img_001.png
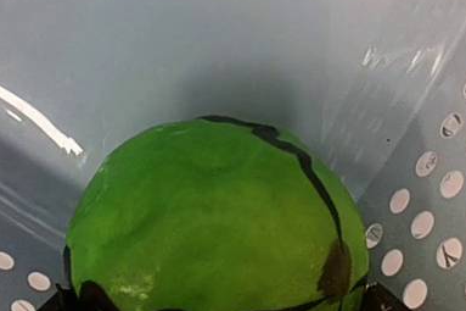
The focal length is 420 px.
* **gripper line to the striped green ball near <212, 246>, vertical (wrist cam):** Up: 31 millimetres.
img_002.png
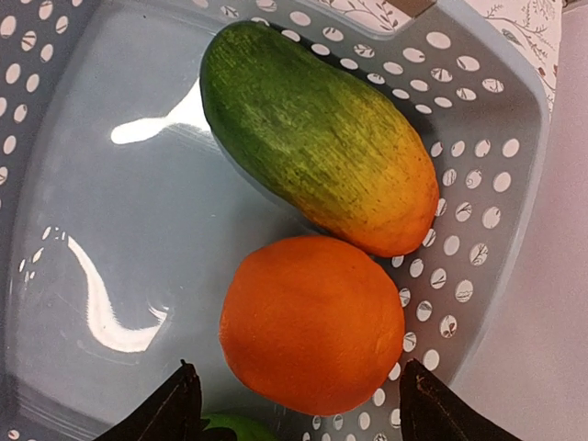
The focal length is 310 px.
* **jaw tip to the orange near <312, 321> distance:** 21 millimetres.
